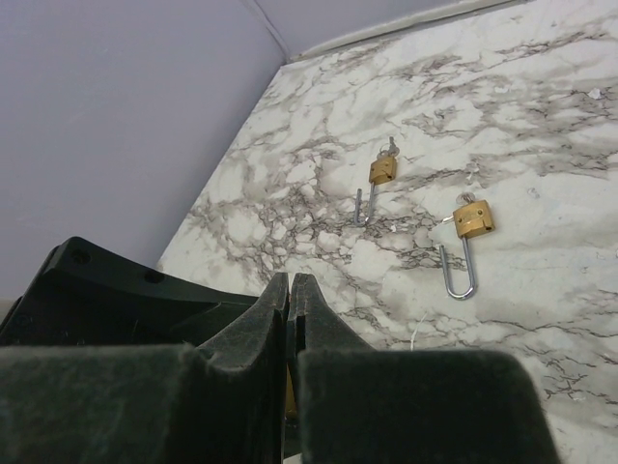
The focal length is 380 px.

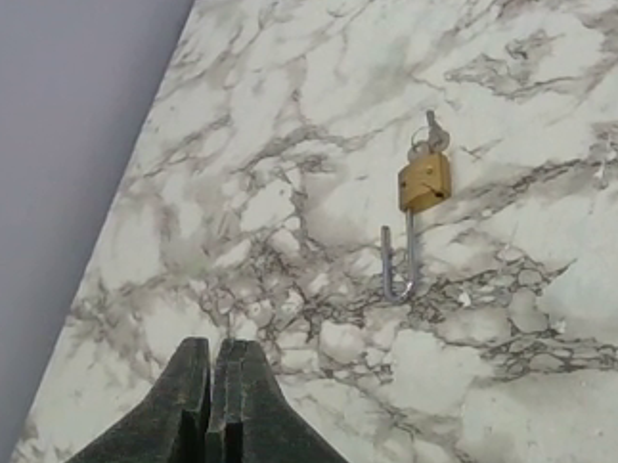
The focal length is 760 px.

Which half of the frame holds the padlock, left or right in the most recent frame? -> Right.
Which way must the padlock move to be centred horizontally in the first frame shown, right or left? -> Left.
